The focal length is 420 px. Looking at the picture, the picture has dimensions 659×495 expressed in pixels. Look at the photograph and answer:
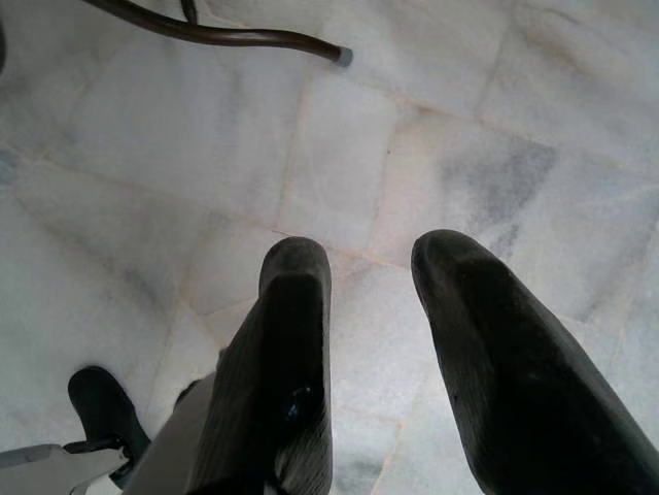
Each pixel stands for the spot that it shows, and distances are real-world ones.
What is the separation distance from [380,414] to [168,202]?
0.45 metres

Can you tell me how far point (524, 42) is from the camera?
62.5cm

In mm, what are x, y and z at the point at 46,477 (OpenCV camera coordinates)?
(-290, 240, 426)

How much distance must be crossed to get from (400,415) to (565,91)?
0.55 meters

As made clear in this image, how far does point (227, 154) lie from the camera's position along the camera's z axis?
2.027 ft

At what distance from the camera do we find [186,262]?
62.4 cm

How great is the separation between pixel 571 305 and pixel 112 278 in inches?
27.69

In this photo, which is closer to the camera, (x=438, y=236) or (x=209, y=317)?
(x=438, y=236)

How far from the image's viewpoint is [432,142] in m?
0.63

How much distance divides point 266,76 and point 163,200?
0.24 metres

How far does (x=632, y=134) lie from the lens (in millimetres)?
633

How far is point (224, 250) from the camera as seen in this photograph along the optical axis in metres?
0.63

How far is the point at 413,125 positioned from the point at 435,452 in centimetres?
49.3

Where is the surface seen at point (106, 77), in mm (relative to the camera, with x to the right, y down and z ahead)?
(-335, -248, 623)

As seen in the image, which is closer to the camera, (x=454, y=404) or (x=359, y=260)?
(x=454, y=404)

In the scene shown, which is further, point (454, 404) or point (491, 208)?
point (491, 208)

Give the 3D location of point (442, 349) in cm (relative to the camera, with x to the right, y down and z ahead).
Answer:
(2.2, 2.1, 8.3)

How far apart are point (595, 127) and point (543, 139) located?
0.08 m

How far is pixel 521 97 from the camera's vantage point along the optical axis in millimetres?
628

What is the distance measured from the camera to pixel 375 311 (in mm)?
630

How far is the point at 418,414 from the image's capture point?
2.048 ft
